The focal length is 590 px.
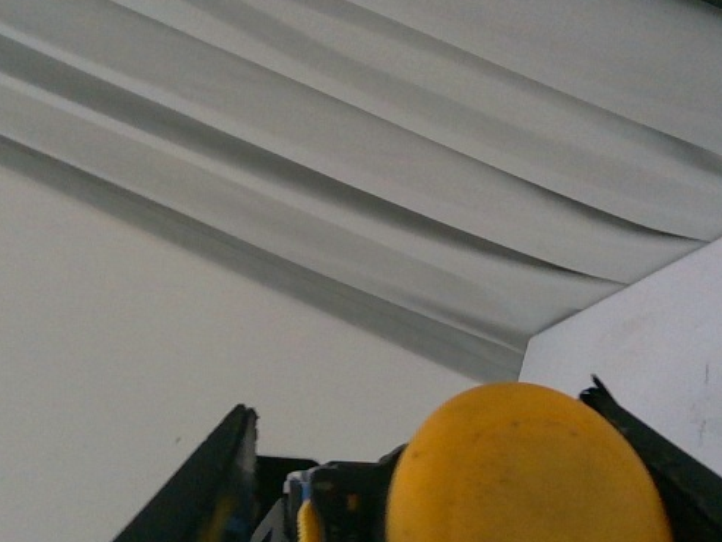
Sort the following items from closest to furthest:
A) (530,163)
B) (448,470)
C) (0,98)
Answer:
(448,470) < (530,163) < (0,98)

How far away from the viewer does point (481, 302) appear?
79.0 cm

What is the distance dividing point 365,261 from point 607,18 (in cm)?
46.9

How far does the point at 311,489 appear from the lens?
77 millimetres

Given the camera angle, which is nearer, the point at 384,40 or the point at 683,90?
the point at 683,90

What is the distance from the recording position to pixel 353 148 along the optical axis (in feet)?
1.855

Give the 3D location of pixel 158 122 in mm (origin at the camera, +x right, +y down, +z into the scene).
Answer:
(-220, -162, 627)

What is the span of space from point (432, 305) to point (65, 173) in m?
0.547

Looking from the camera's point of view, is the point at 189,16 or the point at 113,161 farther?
the point at 113,161

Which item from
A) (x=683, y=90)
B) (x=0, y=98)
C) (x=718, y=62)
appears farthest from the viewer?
(x=0, y=98)

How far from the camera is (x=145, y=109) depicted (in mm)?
614

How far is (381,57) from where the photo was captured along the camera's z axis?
17.66 inches

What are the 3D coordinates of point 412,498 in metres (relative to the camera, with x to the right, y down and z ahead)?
(0.006, 0.027, 0.068)

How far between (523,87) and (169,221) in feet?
1.797

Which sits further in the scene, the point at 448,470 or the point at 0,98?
the point at 0,98

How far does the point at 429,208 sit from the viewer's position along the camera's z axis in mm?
616

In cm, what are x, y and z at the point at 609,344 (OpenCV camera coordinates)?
(27.3, 8.1, 64.4)

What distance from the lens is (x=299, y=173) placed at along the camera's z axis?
0.642 m

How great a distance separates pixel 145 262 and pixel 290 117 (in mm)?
356

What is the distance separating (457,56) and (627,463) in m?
0.397

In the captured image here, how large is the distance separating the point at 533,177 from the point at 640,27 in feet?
0.590

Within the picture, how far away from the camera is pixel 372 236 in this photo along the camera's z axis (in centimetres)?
71.0

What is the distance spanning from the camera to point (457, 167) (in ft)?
1.793
